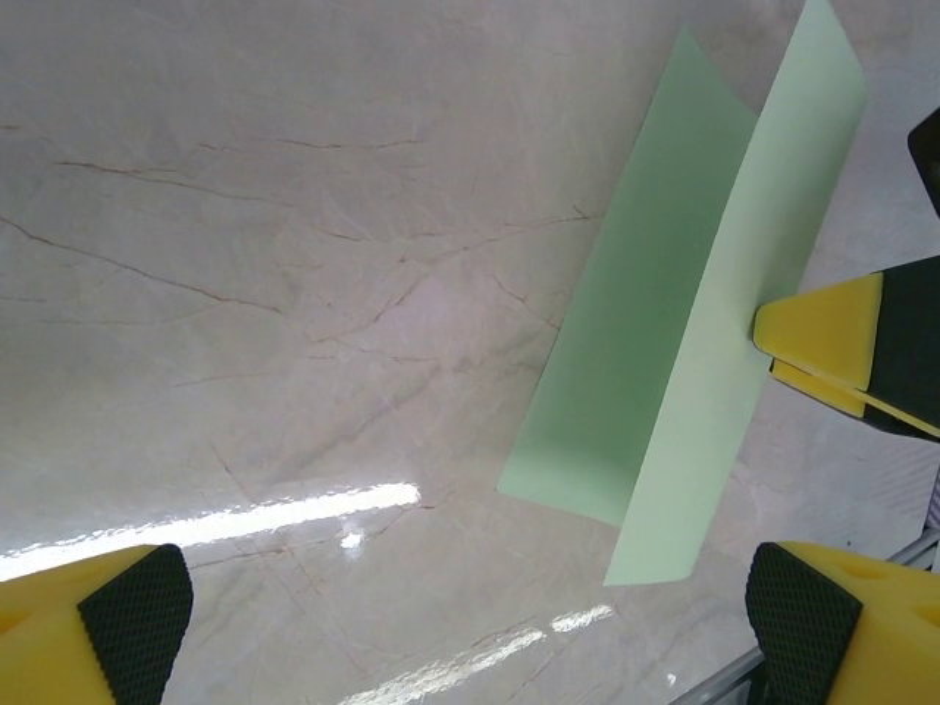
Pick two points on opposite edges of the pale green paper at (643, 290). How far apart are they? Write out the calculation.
True span ~ 19.0 cm
Edge pixels: (558, 507), (725, 84)
Span in the image = sqrt((725 - 558)**2 + (507 - 84)**2) = 455 px
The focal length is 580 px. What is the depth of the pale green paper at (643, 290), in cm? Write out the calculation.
Distance from the camera = focal length * true span / span in the image = 580 * 19.0 / 455 = 24.2 cm
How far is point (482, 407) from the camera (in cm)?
19.6
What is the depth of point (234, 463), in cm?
14.9
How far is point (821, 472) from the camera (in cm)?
39.4
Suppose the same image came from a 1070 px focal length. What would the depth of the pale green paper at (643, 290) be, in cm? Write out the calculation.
Distance from the camera = focal length * true span / span in the image = 1070 * 19.0 / 455 = 44.7 cm
